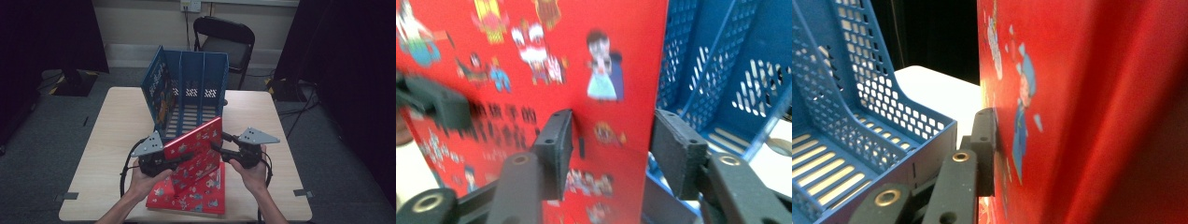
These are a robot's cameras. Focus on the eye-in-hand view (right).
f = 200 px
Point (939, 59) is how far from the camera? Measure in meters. Approximately 1.555 meters
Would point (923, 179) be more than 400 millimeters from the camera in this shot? No
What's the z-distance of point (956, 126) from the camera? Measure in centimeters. Approximately 29.4 centimeters
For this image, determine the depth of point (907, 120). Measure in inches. Approximately 13.8 inches
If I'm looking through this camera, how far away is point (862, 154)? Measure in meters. Approximately 0.295 meters
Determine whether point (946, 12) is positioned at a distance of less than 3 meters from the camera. Yes
